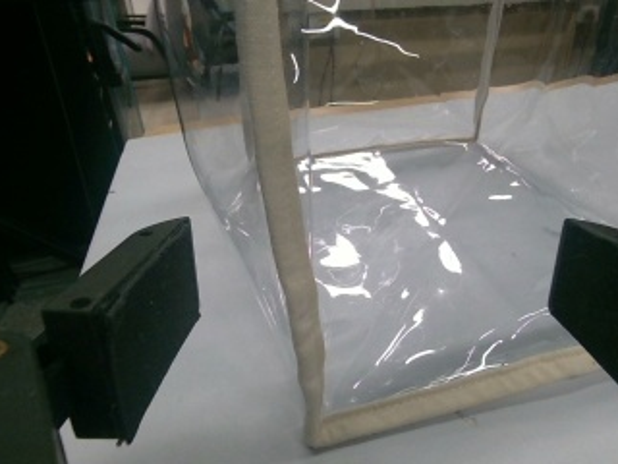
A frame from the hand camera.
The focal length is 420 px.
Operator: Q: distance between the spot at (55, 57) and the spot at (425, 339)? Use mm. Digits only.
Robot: 1283
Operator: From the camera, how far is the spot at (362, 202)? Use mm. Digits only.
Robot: 303
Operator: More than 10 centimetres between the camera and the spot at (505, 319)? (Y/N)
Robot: Y
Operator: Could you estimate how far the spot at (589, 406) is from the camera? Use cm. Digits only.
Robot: 15.2
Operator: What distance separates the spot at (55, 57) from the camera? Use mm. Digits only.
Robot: 1126
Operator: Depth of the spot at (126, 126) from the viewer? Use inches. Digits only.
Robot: 63.3
